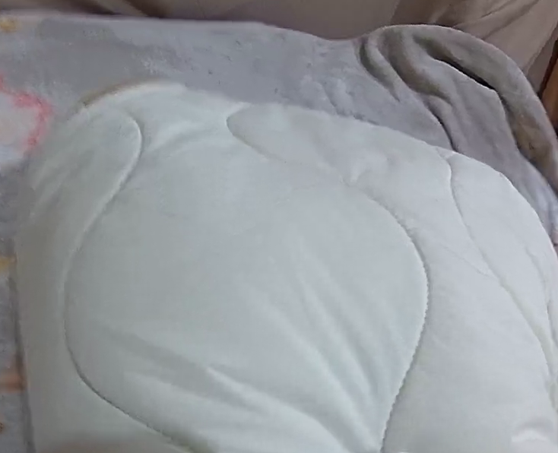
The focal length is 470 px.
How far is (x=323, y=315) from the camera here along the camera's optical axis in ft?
0.426

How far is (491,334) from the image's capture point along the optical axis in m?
0.149

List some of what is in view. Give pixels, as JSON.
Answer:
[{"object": "white quilted jacket", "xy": [222, 328]}]

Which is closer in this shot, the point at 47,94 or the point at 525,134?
the point at 47,94

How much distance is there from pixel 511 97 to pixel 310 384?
565 millimetres

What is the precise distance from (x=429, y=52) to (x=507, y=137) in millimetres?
135

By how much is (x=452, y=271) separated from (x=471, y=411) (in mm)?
51

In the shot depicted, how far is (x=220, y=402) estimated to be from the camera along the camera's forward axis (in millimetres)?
107

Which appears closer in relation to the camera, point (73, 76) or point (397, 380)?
point (397, 380)

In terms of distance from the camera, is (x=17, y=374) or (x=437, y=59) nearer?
(x=17, y=374)

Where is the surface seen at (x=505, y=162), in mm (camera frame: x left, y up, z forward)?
(-277, 90, 522)

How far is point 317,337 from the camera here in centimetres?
12.5

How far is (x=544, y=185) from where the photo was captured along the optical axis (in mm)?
557

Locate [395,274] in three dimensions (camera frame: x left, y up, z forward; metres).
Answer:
(-0.038, -0.014, 0.147)

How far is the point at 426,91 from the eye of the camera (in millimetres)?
521

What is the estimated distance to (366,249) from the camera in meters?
0.150

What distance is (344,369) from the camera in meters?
0.123

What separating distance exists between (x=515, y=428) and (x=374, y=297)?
64 mm
